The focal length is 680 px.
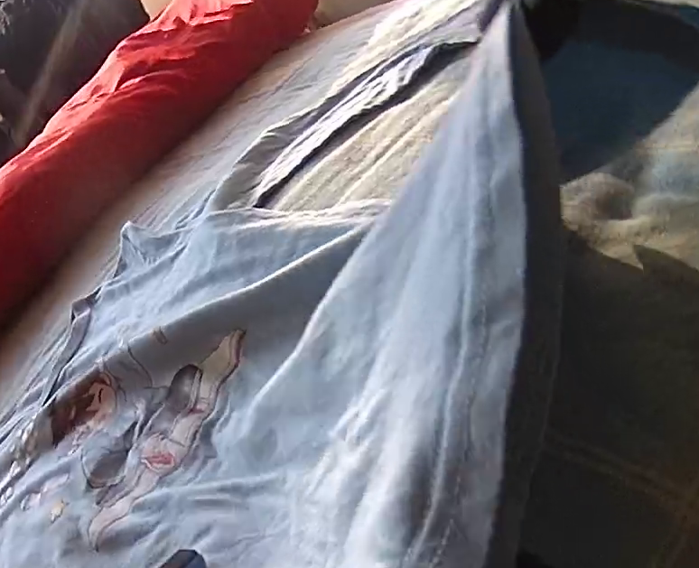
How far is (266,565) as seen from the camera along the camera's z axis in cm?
20.5

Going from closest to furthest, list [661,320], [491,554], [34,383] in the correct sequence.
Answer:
[491,554]
[661,320]
[34,383]

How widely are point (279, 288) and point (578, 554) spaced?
7.52 inches

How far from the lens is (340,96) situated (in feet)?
1.924

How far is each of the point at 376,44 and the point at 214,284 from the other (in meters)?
0.415

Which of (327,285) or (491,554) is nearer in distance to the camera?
(491,554)

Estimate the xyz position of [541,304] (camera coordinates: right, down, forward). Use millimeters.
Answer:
(40, 4, 136)

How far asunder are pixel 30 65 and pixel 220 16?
1124 mm

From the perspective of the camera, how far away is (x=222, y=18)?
38.91 inches

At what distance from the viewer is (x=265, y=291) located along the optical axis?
316mm

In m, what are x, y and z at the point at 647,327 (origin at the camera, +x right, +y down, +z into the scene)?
(0.095, 0.011, 0.201)

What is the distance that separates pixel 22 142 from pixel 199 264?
1304 mm

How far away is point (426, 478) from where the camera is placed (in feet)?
0.435

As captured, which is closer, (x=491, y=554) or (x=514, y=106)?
(x=491, y=554)

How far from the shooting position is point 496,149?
0.491ft

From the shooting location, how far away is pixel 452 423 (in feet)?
0.436

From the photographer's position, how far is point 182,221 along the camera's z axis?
1.860 feet

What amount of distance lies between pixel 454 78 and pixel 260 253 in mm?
197

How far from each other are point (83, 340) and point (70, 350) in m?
0.015

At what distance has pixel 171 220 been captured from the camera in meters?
0.609

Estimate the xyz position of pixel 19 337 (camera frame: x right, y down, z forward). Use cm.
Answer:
(-37.1, 4.8, 69.3)

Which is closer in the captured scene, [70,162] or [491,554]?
[491,554]

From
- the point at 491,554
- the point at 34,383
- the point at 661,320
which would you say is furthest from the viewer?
the point at 34,383
